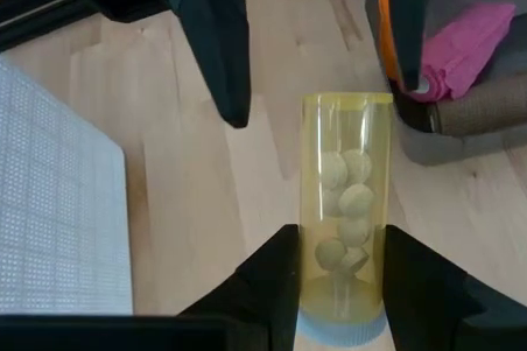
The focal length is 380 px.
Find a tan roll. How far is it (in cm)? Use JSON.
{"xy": [513, 100], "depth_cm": 28.8}
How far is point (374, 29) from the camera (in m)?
0.305
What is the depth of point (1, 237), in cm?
23.6
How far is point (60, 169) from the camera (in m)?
0.306
